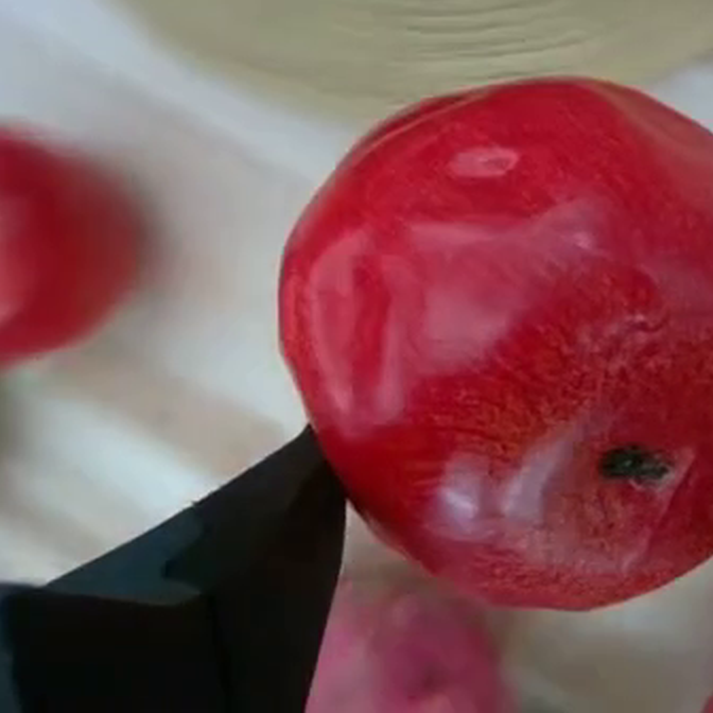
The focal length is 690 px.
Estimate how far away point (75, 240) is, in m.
0.221
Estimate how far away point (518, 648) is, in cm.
28.2
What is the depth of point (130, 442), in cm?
31.0
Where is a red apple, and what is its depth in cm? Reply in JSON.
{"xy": [542, 332], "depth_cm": 7.2}
